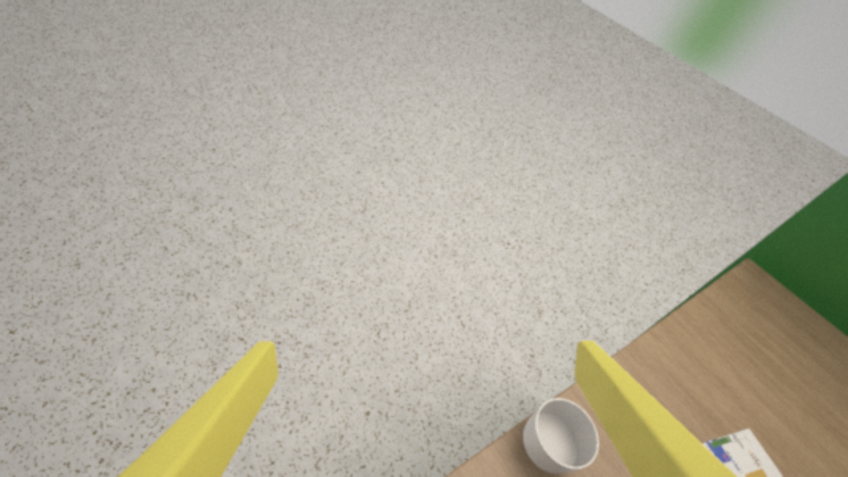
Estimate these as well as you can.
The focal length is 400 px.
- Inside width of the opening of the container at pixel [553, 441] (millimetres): 69 mm
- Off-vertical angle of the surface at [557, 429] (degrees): 90°
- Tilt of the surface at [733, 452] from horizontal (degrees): 0°
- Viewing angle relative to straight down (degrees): 41°
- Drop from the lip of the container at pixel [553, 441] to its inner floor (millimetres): 40 mm
